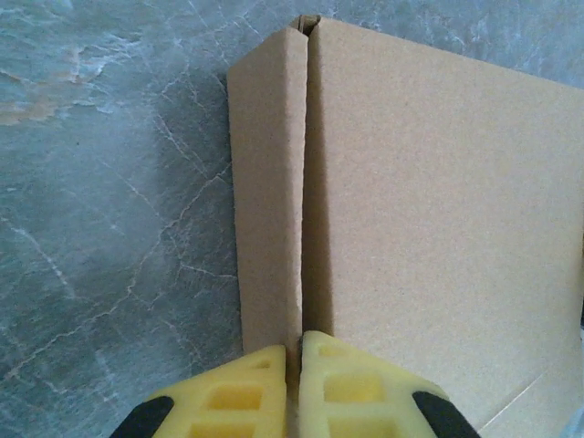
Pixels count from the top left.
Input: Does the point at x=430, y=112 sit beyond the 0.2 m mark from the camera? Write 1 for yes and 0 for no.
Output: 0
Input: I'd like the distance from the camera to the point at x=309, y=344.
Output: 8.1 cm
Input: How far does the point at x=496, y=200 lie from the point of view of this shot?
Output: 13.9 cm
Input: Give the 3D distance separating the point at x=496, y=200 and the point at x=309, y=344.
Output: 10.2 cm
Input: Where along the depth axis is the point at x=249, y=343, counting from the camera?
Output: 11.6 cm
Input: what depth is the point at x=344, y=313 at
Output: 9.7 cm
